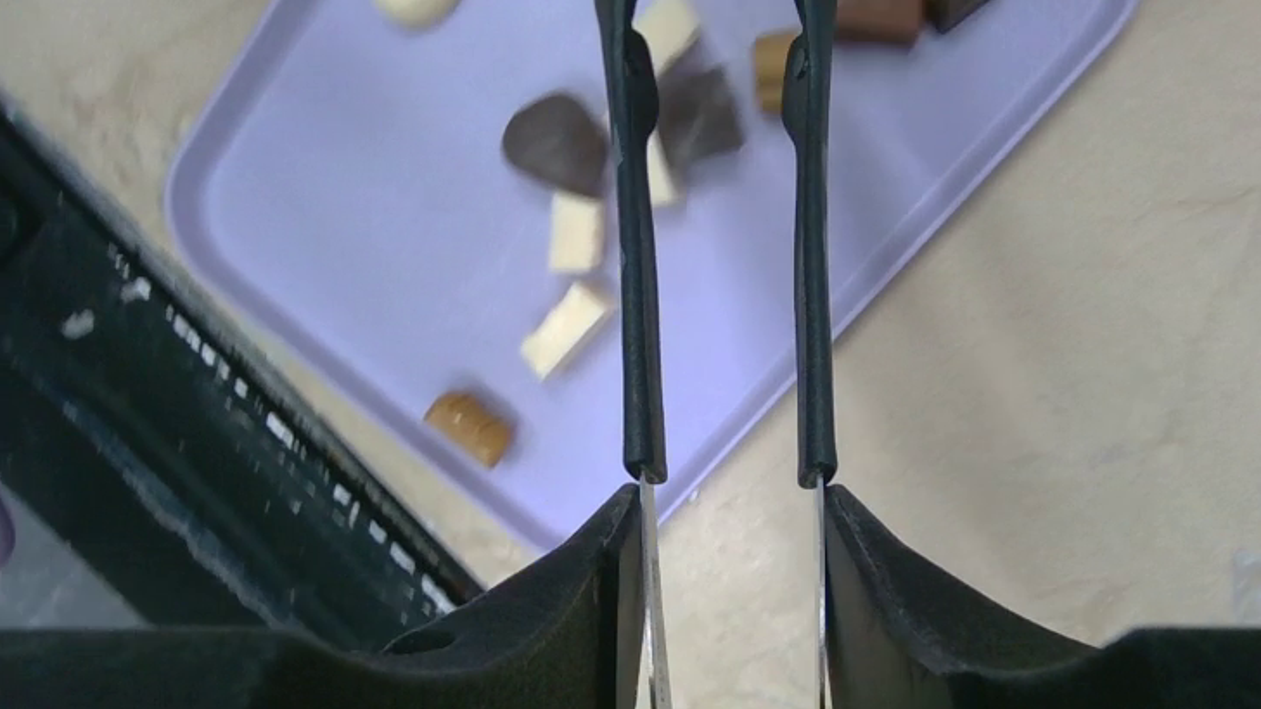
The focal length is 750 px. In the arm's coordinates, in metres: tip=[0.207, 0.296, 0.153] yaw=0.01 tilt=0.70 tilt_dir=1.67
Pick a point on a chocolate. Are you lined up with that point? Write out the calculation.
Chocolate: pixel (552, 144)
Going straight down, the gripper lands at: (763, 389)
Offset right in the image ≈ -0.069 m
Offset up in the image ≈ 0.085 m
Image right, in the arm's axes = (cos(yaw), sin(yaw)) = (cos(0.01), sin(0.01)) = (1.000, 0.010)
Image up, in the arm's axes = (-sin(yaw), cos(yaw)) = (-0.010, 1.000)
Move = offset right × image right + offset up × image up = -0.069 × (1.000, 0.010) + 0.085 × (-0.010, 1.000) = (-0.070, 0.084) m
Goal = tip + move = (0.207, 0.296) + (-0.070, 0.084) = (0.137, 0.380) m
Distance to move = √((-0.070)² + 0.084²) = 0.109 m
Lined up (within 0.02 m)? 0.109 ≥ 0.02, so no
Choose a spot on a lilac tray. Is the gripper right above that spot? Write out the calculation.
Lilac tray: pixel (358, 222)
Going straight down, the gripper lands at: (763, 389)
Offset right in the image ≈ -0.151 m
Offset up in the image ≈ 0.062 m
Image right, in the arm's axes = (cos(yaw), sin(yaw)) = (cos(0.01), sin(0.01)) = (1.000, 0.010)
Image up, in the arm's axes = (-sin(yaw), cos(yaw)) = (-0.010, 1.000)
Move = offset right × image right + offset up × image up = -0.151 × (1.000, 0.010) + 0.062 × (-0.010, 1.000) = (-0.152, 0.060) m
Goal = tip + move = (0.207, 0.296) + (-0.152, 0.060) = (0.055, 0.356) m
Distance to move = √((-0.152)² + 0.060²) = 0.163 m
Lined up (within 0.02 m)? 0.163 ≥ 0.02, so no
